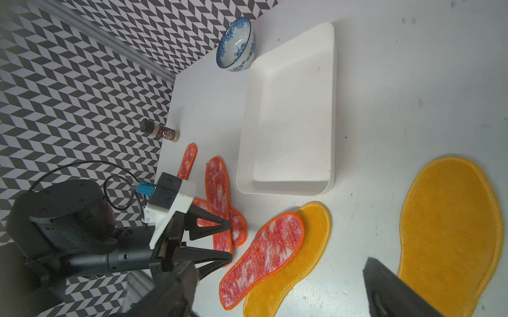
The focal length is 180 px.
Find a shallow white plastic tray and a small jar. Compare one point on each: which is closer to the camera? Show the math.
Shallow white plastic tray: at (286, 154), depth ~ 32.4 cm
Small jar: at (150, 127), depth ~ 54.4 cm
Compare the depths: 32.4 < 54.4
Closer: shallow white plastic tray
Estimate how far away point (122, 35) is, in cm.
59.9
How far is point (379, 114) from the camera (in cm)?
24.9
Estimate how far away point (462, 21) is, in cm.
21.7
